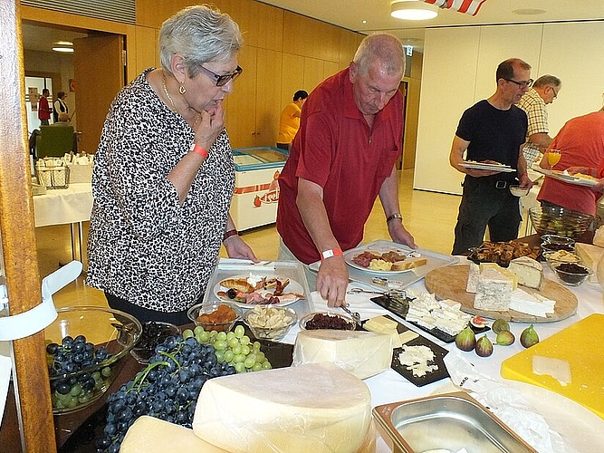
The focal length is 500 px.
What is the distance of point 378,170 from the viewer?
2.41m

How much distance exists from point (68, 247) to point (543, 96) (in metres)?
5.63

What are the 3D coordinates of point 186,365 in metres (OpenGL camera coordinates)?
(-0.20, -0.24, -0.87)

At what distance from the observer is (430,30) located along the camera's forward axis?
9.55m

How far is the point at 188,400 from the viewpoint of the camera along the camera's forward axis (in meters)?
0.82

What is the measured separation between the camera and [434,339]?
1393mm

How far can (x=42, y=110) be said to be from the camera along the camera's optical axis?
11.5 metres

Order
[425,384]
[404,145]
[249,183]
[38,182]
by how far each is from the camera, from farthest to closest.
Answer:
[404,145], [249,183], [38,182], [425,384]

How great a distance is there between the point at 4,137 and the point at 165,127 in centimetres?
116

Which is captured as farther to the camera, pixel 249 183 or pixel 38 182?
pixel 249 183

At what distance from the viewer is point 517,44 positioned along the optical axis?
29.0 ft

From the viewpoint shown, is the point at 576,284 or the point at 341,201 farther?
the point at 341,201

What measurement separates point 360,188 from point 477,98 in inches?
310

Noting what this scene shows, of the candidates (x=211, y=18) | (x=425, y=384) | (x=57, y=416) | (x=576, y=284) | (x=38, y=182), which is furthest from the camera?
(x=38, y=182)

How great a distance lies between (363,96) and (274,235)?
421 cm

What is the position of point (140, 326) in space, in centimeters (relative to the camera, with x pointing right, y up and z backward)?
(-35, -22, -108)

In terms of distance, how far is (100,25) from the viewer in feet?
18.6

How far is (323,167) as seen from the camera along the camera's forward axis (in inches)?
83.9

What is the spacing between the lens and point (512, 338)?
1.36 metres

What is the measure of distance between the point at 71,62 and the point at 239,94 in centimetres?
966

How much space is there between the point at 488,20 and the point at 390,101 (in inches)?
294

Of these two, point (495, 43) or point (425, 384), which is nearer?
point (425, 384)

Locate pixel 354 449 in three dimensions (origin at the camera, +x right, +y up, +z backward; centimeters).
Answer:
(7, -30, -66)
